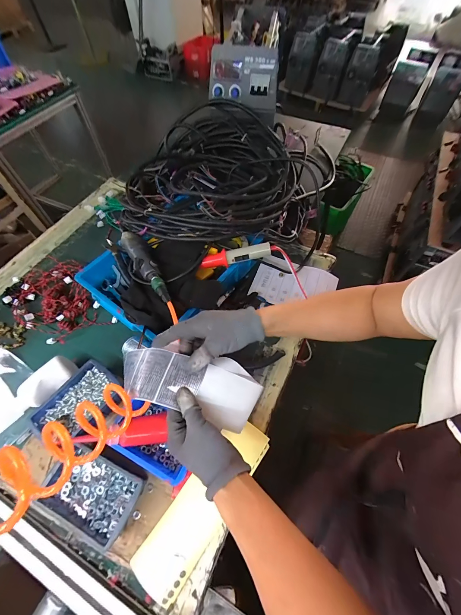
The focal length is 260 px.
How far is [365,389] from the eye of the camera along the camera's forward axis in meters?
1.295

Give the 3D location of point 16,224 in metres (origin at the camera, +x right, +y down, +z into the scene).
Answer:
(-1.248, -0.482, 1.492)

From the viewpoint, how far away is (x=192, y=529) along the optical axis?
0.408 meters

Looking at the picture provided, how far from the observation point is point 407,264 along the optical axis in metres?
1.385

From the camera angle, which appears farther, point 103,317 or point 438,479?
point 103,317

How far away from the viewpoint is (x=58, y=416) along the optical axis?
0.466 meters

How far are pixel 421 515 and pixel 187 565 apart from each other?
352 mm

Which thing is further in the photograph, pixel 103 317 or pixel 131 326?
pixel 103 317

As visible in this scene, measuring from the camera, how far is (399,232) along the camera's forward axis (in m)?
1.672

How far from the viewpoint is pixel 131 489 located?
0.409 meters

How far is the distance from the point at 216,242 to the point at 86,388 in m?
0.404

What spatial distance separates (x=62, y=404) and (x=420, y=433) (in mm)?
546

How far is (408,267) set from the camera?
53.34 inches

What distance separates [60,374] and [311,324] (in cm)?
47.2

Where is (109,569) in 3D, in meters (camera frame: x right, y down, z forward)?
(-0.182, 0.394, 0.386)

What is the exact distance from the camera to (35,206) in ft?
4.788

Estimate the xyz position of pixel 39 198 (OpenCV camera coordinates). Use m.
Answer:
(-1.331, -0.758, 1.789)

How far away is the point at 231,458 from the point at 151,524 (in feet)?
0.779

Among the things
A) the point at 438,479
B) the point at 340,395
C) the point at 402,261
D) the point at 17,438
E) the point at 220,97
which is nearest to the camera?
the point at 438,479

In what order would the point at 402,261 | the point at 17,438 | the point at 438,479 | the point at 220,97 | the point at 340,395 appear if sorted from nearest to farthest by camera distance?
the point at 438,479, the point at 17,438, the point at 220,97, the point at 340,395, the point at 402,261

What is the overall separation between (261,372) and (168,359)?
0.790ft

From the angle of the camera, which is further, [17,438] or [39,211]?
[39,211]

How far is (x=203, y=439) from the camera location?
0.985ft
